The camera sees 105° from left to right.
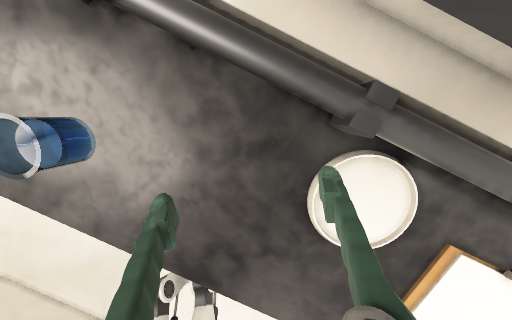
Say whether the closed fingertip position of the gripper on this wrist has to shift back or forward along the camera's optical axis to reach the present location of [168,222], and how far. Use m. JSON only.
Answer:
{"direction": "back", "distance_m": 0.033}

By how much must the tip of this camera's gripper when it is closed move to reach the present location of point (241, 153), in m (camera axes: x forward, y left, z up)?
(0.161, 0.017, 0.042)

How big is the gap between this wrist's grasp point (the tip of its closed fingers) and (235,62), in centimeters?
16.8

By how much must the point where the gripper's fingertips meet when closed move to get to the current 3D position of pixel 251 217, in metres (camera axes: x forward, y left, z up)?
(0.185, 0.001, -0.074)

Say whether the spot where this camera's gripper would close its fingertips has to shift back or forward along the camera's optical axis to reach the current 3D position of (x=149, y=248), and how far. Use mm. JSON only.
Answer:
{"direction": "back", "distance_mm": 62}

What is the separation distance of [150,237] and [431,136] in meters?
0.306

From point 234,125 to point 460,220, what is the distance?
420mm

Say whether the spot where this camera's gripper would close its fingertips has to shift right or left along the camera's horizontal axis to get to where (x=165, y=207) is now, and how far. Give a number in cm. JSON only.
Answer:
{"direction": "left", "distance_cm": 6.2}

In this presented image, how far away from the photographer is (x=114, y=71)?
319 millimetres

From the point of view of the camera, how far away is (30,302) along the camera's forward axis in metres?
1.453

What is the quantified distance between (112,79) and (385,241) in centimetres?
53.5

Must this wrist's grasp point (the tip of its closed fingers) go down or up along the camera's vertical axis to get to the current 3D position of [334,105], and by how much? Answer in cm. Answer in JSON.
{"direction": "up", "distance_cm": 9.8}

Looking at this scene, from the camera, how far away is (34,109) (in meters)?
0.340

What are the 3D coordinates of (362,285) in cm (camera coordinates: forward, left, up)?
(7.2, -3.9, -4.6)

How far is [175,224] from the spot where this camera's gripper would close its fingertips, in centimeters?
6.3

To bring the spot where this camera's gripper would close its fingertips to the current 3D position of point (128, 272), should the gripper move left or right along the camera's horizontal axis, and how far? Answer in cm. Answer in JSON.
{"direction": "left", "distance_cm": 5.5}

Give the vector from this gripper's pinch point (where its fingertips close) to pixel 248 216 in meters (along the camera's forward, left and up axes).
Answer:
(0.185, 0.006, -0.072)

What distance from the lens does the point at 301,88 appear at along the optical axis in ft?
0.775

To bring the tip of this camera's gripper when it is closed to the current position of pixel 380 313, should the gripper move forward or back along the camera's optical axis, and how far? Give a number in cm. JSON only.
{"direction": "back", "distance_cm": 11.4}

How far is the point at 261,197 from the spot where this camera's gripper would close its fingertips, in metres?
0.180
